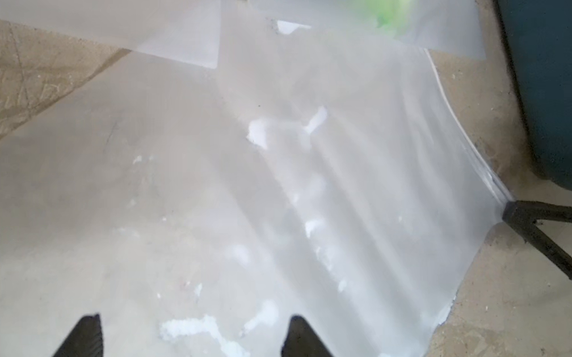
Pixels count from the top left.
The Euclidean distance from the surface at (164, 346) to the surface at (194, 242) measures 0.05 meters.
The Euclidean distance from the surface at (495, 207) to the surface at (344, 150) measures 0.16 meters.
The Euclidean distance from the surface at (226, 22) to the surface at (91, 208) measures 0.12 meters.
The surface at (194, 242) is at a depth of 0.19 meters.
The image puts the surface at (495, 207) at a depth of 0.36 meters.
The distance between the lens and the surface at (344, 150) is 0.26 meters.
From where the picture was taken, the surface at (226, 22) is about 0.21 meters away.
